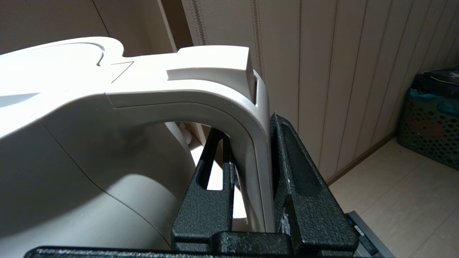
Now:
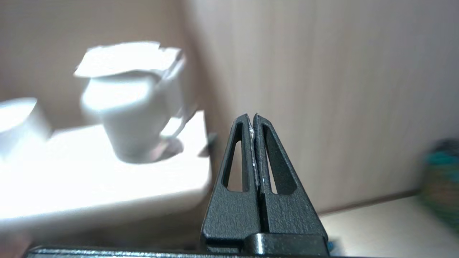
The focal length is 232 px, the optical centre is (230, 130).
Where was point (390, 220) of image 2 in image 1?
[390, 168]
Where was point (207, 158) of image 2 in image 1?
hidden
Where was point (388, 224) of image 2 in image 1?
[390, 172]
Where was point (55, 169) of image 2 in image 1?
out of view
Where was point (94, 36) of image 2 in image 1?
out of view
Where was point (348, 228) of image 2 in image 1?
[358, 192]
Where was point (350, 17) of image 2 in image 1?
out of view
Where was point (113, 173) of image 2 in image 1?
out of view
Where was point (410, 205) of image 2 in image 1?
[399, 146]
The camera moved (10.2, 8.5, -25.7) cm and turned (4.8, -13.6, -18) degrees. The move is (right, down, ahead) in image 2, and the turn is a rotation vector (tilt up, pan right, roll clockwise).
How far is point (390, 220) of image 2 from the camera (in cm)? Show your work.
Match in image 1: (390, 168)
Lens distortion: small
Without the rotation = (390, 168) rotated by (-4.8, 13.6, 18) degrees = (465, 270)
Disparity in x = 465 - 390 = 75 px
Pixels from centre = 465 - 230 = 235 px
Depth = (focal length * move right - pixels from centre * move ahead) / disparity = (232 * 10.2 - 235 * (-25.7)) / 75 = (2366.4 - (-6039.5)) / 75 = 8405.9 / 75 = 112.1 cm
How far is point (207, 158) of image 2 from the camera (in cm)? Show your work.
Match in image 1: hidden, so can't triangulate
Depth by eye ~ 43.8 cm
